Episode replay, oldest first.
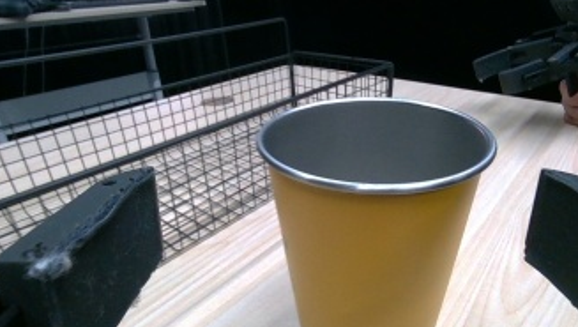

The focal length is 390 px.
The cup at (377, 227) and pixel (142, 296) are 17.5 cm apart.
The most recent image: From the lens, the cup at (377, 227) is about 11.1 cm away.
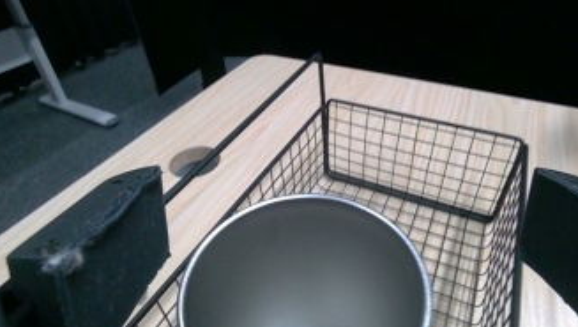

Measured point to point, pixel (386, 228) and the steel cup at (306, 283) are 5.9 cm apart.
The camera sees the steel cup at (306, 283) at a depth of 18.8 cm.
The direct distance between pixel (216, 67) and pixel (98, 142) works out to 59.0 cm.
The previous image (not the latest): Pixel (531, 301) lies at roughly 20.3 cm from the camera.
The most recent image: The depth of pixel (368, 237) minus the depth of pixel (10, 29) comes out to -150.2 cm.
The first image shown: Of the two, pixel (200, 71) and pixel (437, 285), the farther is pixel (200, 71).
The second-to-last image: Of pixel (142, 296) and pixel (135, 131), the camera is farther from pixel (135, 131).
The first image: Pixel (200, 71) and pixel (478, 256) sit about 263.2 cm from each other.
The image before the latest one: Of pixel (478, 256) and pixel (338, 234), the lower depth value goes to pixel (338, 234).
